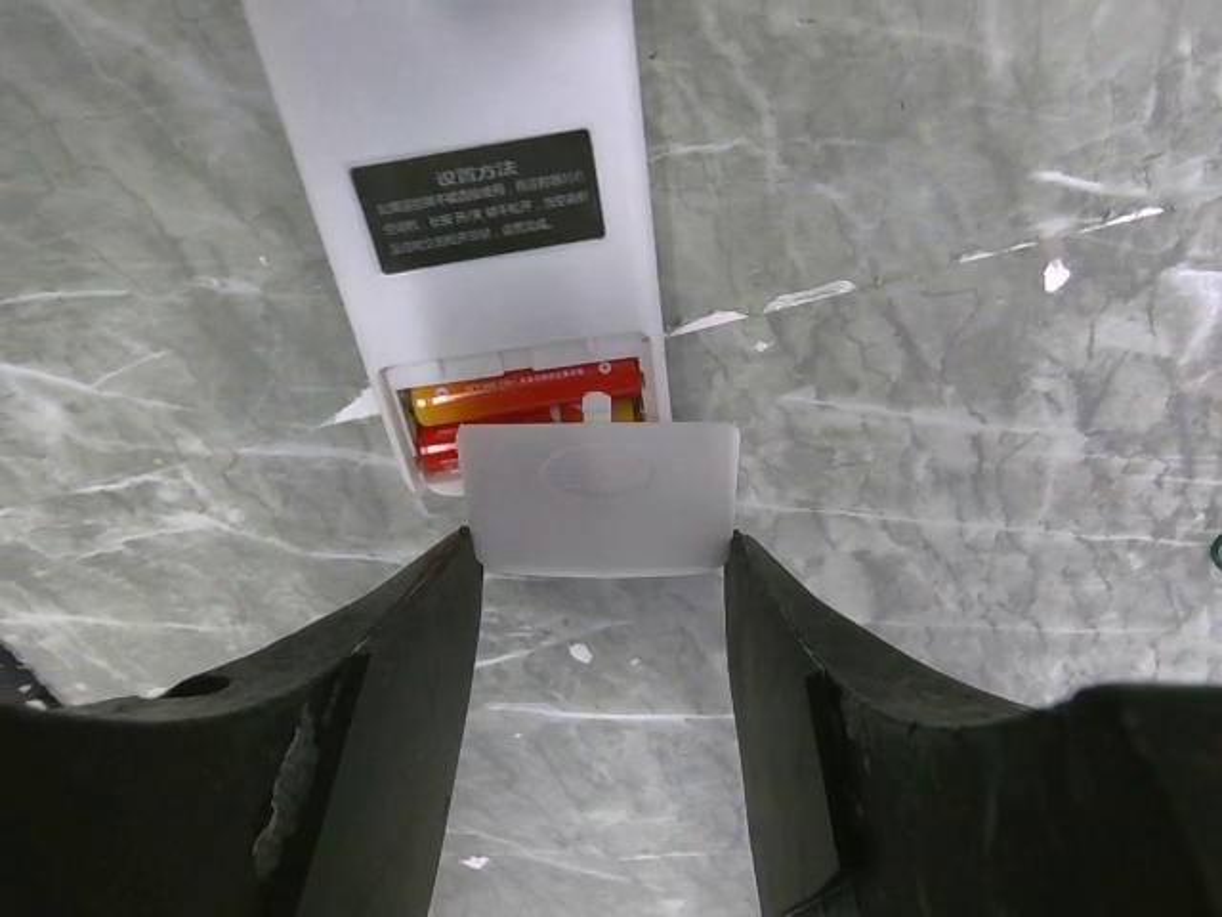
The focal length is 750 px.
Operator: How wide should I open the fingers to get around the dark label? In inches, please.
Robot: 0.6 inches.
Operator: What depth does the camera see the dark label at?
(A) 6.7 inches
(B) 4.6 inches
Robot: B
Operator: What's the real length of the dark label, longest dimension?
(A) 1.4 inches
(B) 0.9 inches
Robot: A
